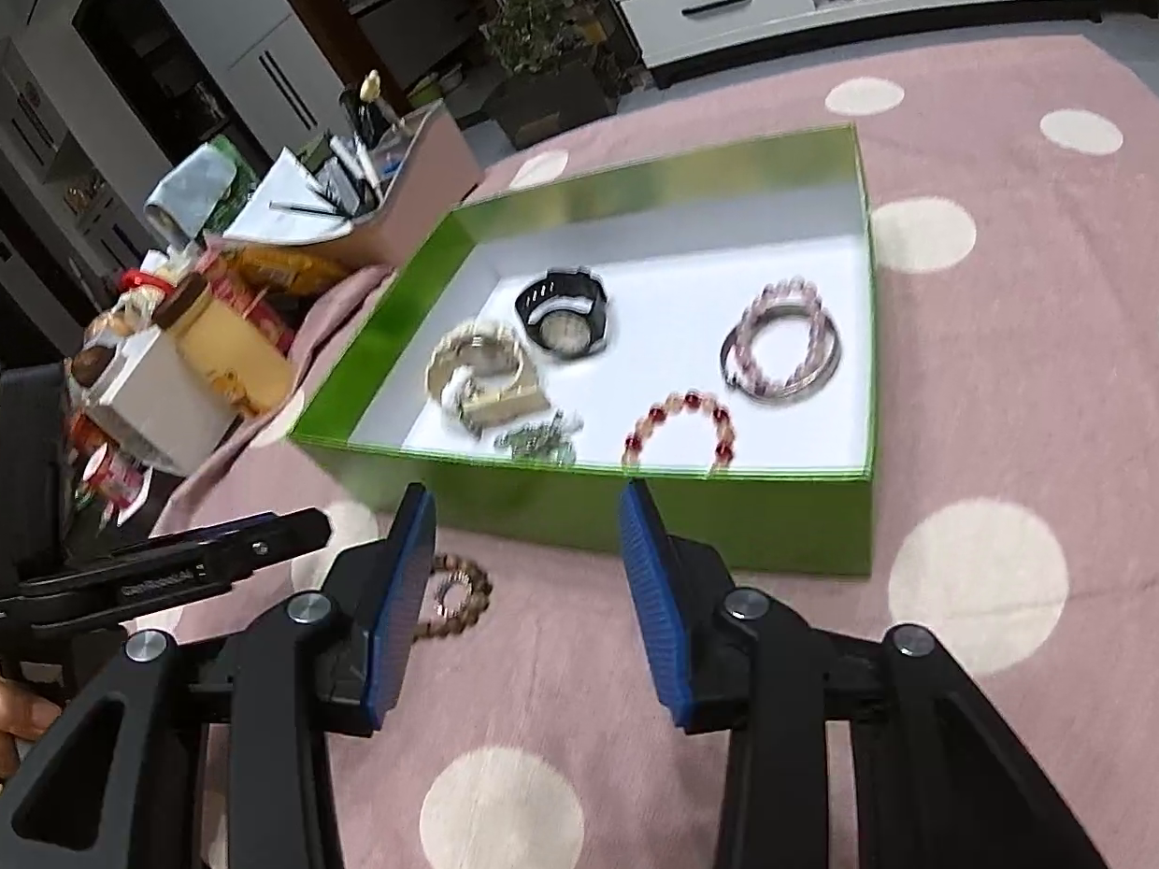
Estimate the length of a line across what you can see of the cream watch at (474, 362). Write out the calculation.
True size ≈ 6.2 cm
Endpoints: (459, 326), (499, 424)
Apparent size = √((499 − 459)² + (424 − 326)²) = 106 px
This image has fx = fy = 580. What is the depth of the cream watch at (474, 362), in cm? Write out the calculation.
Distance = focal length × true size / apparent size = 580 × 6.2 / 106 = 33.9 cm
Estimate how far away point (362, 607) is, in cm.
8.2
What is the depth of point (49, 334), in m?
3.61
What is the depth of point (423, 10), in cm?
314.0
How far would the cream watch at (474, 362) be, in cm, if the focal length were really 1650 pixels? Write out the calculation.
Distance = focal length × true size / apparent size = 1650 × 6.2 / 106 = 96.5 cm
